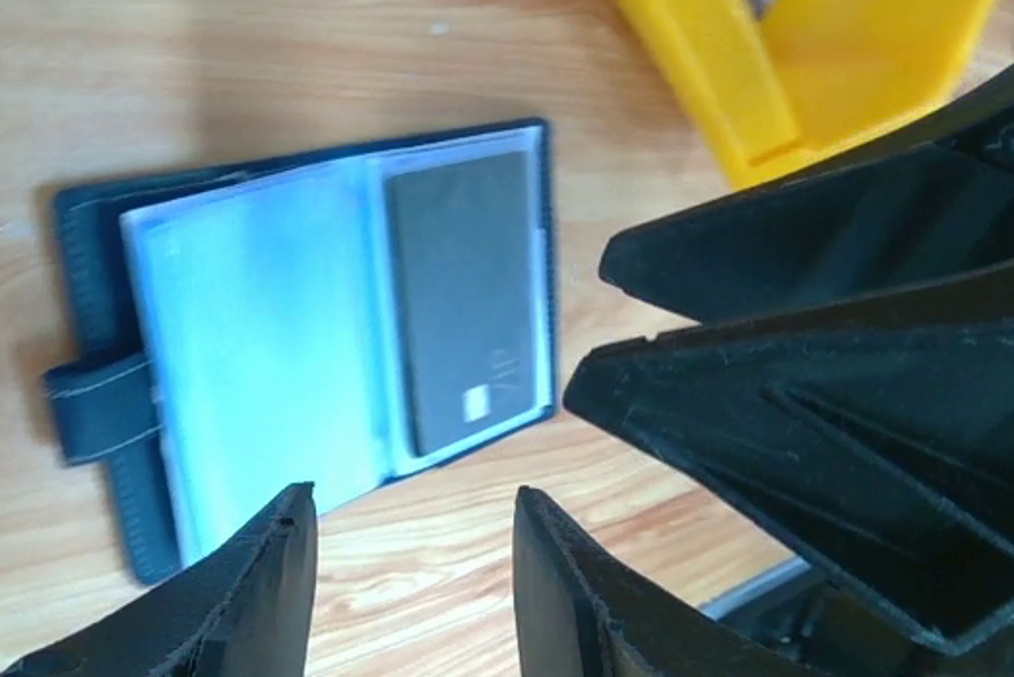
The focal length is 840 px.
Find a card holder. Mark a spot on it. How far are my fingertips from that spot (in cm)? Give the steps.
Where the fingertips would meet: at (412, 500), depth ≈ 14.9 cm
Card holder: at (351, 253), depth ≈ 22.6 cm
Ahead = object depth − fingertip depth = 22.6 − 14.9 = 7.7 cm
Right of the fingertips ≈ -1.7 cm
Down from the fingertips ≈ -5.8 cm
Straight-line distance = √(ahead² + right² + down²) = √(7.7² + (-1.7)² + (-5.8)²) = 9.8 cm
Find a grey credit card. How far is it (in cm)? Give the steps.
Location: (458, 204)
Edge pixels: (455, 163), (482, 427)
Size in the image = √((482 − 455)² + (427 − 163)²) = 265 px
True size ≈ 8.3 cm
Distance from the camera = focal length × true size ÷ size in the image = 840 × 8.3 ÷ 265 = 26.3 cm
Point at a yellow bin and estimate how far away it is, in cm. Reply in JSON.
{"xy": [795, 82], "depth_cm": 29.4}
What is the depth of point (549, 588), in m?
0.106
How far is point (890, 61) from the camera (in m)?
0.277
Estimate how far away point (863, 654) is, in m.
0.452
